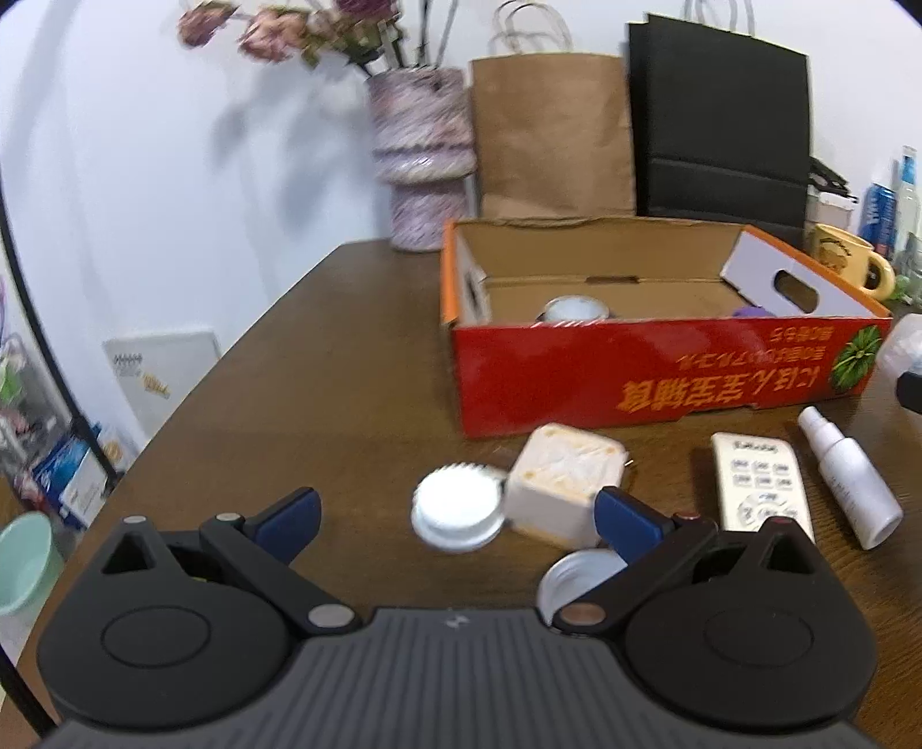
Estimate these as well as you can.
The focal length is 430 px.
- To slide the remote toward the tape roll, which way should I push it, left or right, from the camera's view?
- left
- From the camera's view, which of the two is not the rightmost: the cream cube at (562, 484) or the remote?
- the cream cube
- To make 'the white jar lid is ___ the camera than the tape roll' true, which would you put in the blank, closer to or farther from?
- closer to
